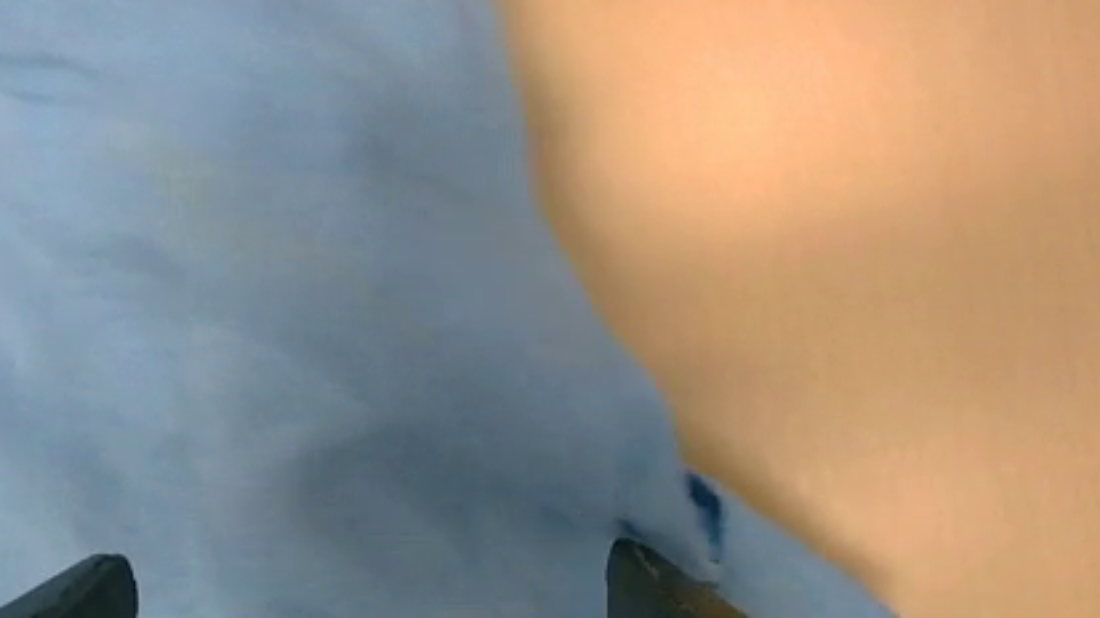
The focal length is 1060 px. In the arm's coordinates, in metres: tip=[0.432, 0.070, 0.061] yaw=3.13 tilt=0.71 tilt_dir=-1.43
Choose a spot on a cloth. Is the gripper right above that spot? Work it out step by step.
Cloth: at (41, 198)
Where the gripper would land: (394, 527)
Offset right in the image ≈ -0.057 m
Offset up in the image ≈ 0.054 m
Image right, in the arm's axes = (cos(yaw), sin(yaw)) = (cos(3.13), sin(3.13)) = (-1.000, 0.012)
Image up, in the arm's axes = (-sin(yaw), cos(yaw)) = (-0.012, -1.000)
Move = offset right × image right + offset up × image up = -0.057 × (-1.000, 0.012) + 0.054 × (-0.012, -1.000) = (0.056, -0.055) m
Target = tip + move = (0.432, 0.070) + (0.056, -0.055) = (0.488, 0.015) m
Distance to move = √(0.056² + (-0.055)²) = 0.078 m
Lined up (within 0.02 m)? 0.078 ≥ 0.02, so no
